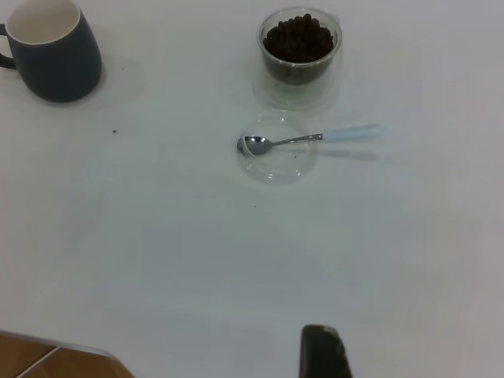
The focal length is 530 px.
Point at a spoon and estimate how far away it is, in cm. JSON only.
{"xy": [258, 145], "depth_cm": 58.8}
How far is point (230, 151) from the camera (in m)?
0.586
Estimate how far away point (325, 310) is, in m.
0.492
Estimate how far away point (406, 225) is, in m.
0.531
